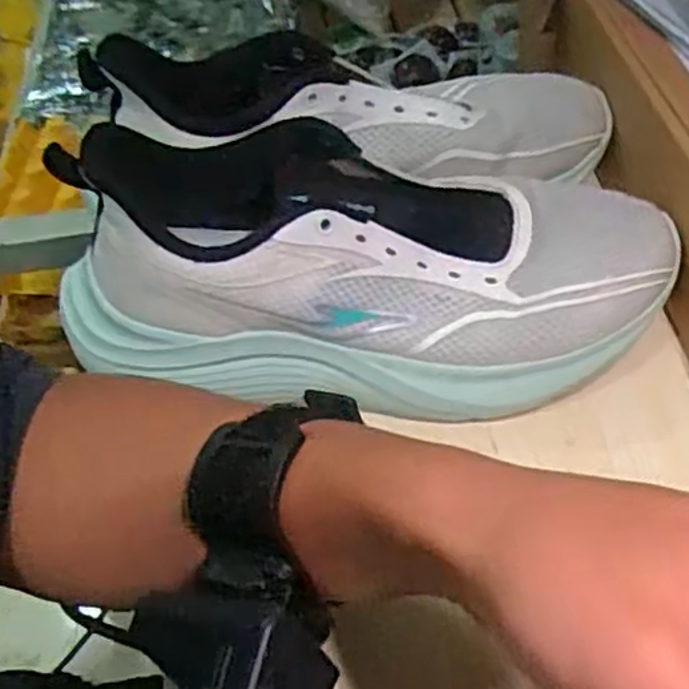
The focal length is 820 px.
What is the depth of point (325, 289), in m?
0.320
